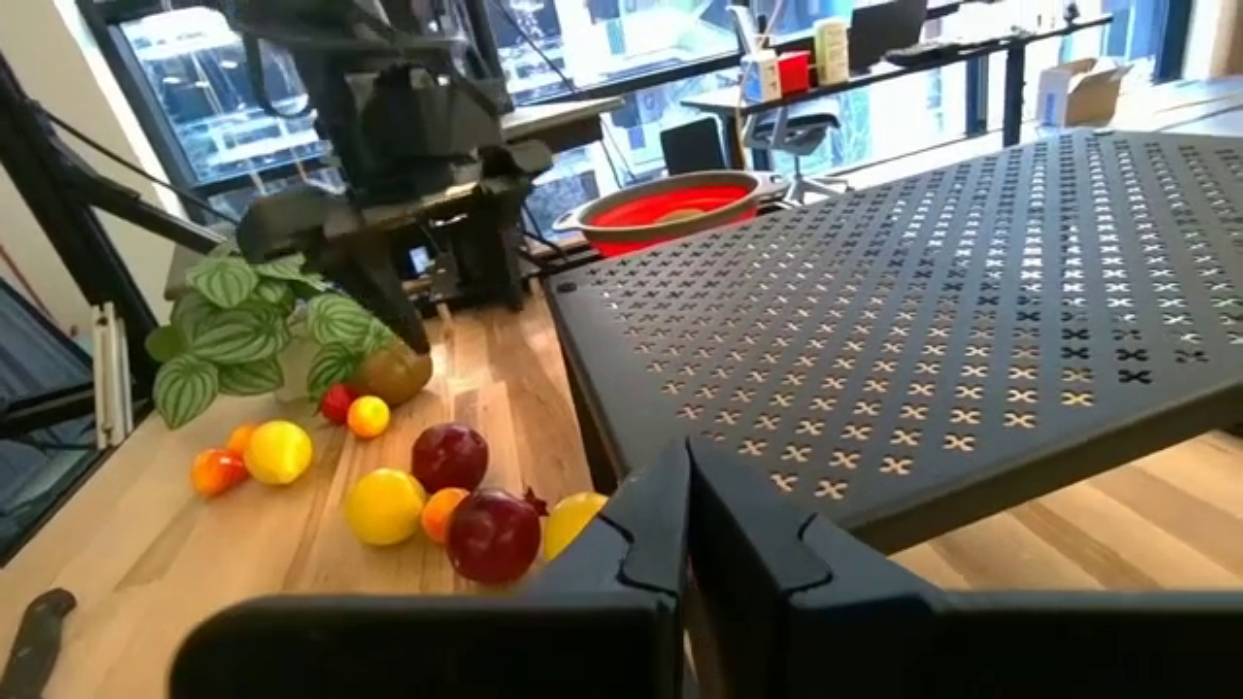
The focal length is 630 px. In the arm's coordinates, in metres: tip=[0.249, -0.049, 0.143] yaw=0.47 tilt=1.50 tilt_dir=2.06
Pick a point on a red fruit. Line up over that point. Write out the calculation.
Red fruit: pixel (451, 447)
Going straight down, the gripper lands at: (723, 583)
Error right in the picture ≈ -0.160 m
Error up in the picture ≈ 0.244 m
Picture right, in the arm's axes = (cos(yaw), sin(yaw)) = (cos(0.47), sin(0.47)) = (0.892, 0.453)
Picture up, in the arm's axes = (-sin(yaw), cos(yaw)) = (-0.453, 0.892)
Move = error right × picture right + error up × picture up = -0.160 × (0.892, 0.453) + 0.244 × (-0.453, 0.892) = (-0.253, 0.145) m
Goal = tip + move = (0.249, -0.049) + (-0.253, 0.145) = (-0.004, 0.096) m
Distance to move = √((-0.253)² + 0.145²) = 0.292 m
Already lined up (within 0.02 m)? 0.292 ≥ 0.02, so no
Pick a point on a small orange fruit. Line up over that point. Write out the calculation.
Small orange fruit: pixel (437, 513)
Going straight down, the gripper lands at: (723, 583)
Error right in the picture ≈ -0.157 m
Error up in the picture ≈ 0.192 m
Picture right, in the arm's axes = (cos(yaw), sin(yaw)) = (cos(0.47), sin(0.47)) = (0.892, 0.453)
Picture up, in the arm's axes = (-sin(yaw), cos(yaw)) = (-0.453, 0.892)
Move = error right × picture right + error up × picture up = -0.157 × (0.892, 0.453) + 0.192 × (-0.453, 0.892) = (-0.227, 0.100) m
Goal = tip + move = (0.249, -0.049) + (-0.227, 0.100) = (0.022, 0.051) m
Distance to move = √((-0.227)² + 0.100²) = 0.248 m
Already lined up (within 0.02 m)? 0.248 ≥ 0.02, so no
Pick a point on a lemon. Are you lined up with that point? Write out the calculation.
Lemon: pixel (385, 498)
Going straight down, the gripper lands at: (723, 583)
Error right in the picture ≈ -0.190 m
Error up in the picture ≈ 0.203 m
Picture right, in the arm's axes = (cos(yaw), sin(yaw)) = (cos(0.47), sin(0.47)) = (0.892, 0.453)
Picture up, in the arm's axes = (-sin(yaw), cos(yaw)) = (-0.453, 0.892)
Move = error right × picture right + error up × picture up = -0.190 × (0.892, 0.453) + 0.203 × (-0.453, 0.892) = (-0.261, 0.095) m
Goal = tip + move = (0.249, -0.049) + (-0.261, 0.095) = (-0.012, 0.046) m
Distance to move = √((-0.261)² + 0.095²) = 0.278 m
Lined up (within 0.02 m)? 0.278 ≥ 0.02, so no
